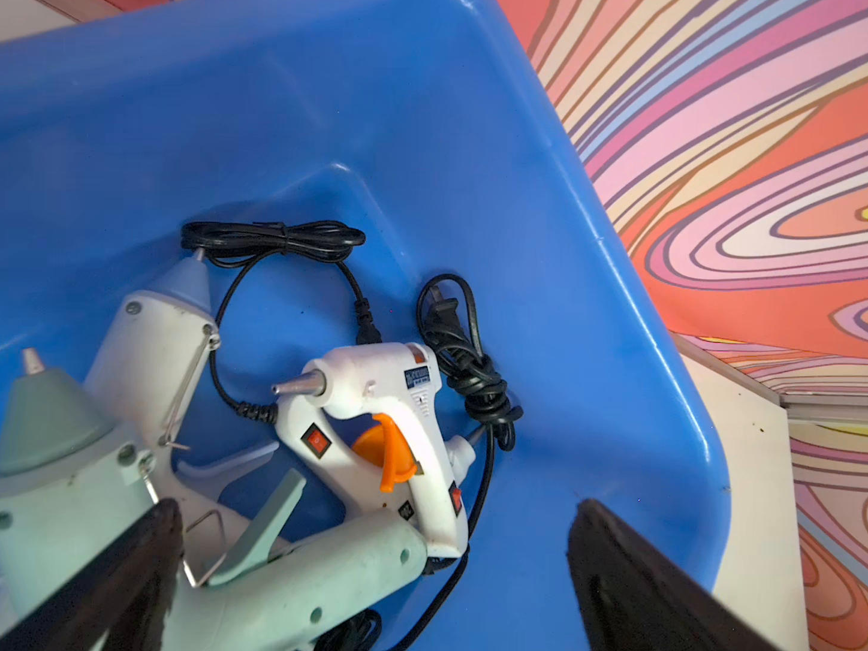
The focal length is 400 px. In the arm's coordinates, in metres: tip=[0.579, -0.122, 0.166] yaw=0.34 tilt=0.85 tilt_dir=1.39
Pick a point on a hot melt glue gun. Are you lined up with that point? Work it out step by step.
Hot melt glue gun: pixel (402, 472)
Spot straight below the gripper: (252, 459)
Error right in the image ≈ 0.069 m
Error up in the image ≈ -0.008 m
Image right, in the arm's axes = (cos(yaw), sin(yaw)) = (cos(0.34), sin(0.34)) = (0.943, 0.333)
Image up, in the arm's axes = (-sin(yaw), cos(yaw)) = (-0.333, 0.943)
Move = error right × image right + error up × image up = 0.069 × (0.943, 0.333) + (-0.008) × (-0.333, 0.943) = (0.068, 0.015) m
Goal = tip + move = (0.579, -0.122) + (0.068, 0.015) = (0.647, -0.107) m
Distance to move = √(0.068² + 0.015²) = 0.070 m
Lined up (within 0.02 m)? 0.070 ≥ 0.02, so no
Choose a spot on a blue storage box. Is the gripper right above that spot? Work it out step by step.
Blue storage box: pixel (7, 174)
Spot straight below the gripper: (252, 459)
Error right in the image ≈ -0.089 m
Error up in the image ≈ 0.081 m
Image right, in the arm's axes = (cos(yaw), sin(yaw)) = (cos(0.34), sin(0.34)) = (0.943, 0.333)
Image up, in the arm's axes = (-sin(yaw), cos(yaw)) = (-0.333, 0.943)
Move = error right × image right + error up × image up = -0.089 × (0.943, 0.333) + 0.081 × (-0.333, 0.943) = (-0.111, 0.047) m
Goal = tip + move = (0.579, -0.122) + (-0.111, 0.047) = (0.468, -0.075) m
Distance to move = √((-0.111)² + 0.047²) = 0.121 m
Lined up (within 0.02 m)? 0.121 ≥ 0.02, so no
